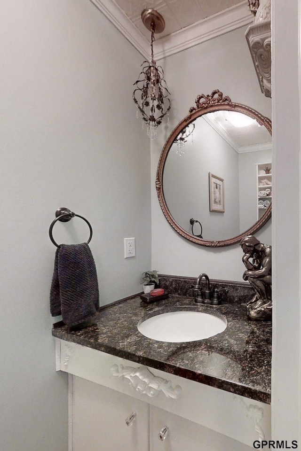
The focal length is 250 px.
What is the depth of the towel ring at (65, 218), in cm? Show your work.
Endpoints: (48, 229), (92, 229)
Real size ≈ 17.8 cm
Apparent size = 92 − 48 = 44 px
Distance = focal length × real size / apparent size = 250 × 17.8 / 44 = 101.1 cm
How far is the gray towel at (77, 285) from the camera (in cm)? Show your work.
Endpoints: (72, 244), (72, 327)
Real size ≈ 32.3 cm
Apparent size = 327 − 244 = 83 px
Distance = focal length × real size / apparent size = 250 × 32.3 / 83 = 97.3 cm
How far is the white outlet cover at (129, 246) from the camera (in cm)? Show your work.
Endpoints: (129, 237), (129, 258)
Real size ≈ 11.5 cm
Apparent size = 258 − 237 = 21 px
Distance = focal length × real size / apparent size = 250 × 11.5 / 21 = 136.9 cm
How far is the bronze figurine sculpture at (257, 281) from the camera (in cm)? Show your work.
Endpoints: (254, 236), (255, 320)
Real size ≈ 35.6 cm
Apparent size = √((255 − 254)² + (320 − 236)²) = 84 px
Distance = focal length × real size / apparent size = 250 × 35.6 / 84 = 106.0 cm
